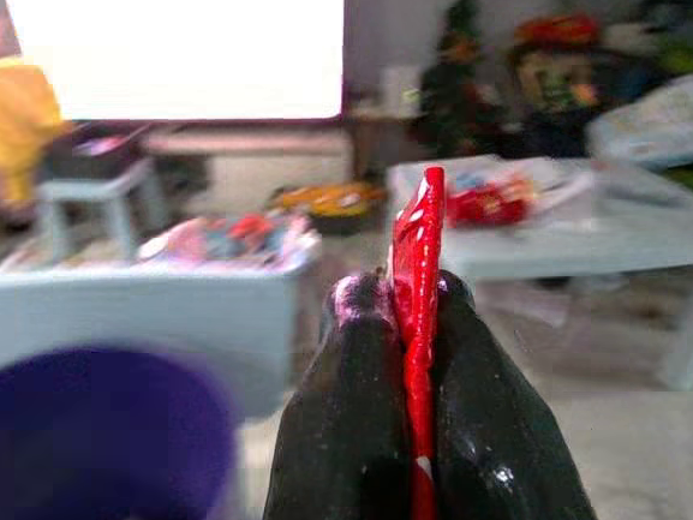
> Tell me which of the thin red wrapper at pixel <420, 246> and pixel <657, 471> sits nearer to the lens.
the thin red wrapper at pixel <420, 246>
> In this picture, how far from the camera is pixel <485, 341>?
roughly 67 millimetres
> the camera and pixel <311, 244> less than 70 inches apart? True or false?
true
